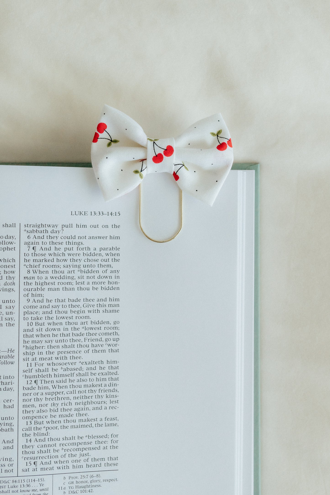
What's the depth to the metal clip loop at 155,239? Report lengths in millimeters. approx. 214 mm
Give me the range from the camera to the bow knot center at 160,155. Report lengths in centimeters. approx. 20.4 cm
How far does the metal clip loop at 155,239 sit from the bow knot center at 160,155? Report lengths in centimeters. approx. 4.0 cm
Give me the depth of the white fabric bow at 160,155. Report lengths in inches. approx. 8.0 in
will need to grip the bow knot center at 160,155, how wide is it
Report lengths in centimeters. approx. 1.3 cm
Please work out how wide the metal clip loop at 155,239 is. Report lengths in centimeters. approx. 2.4 cm
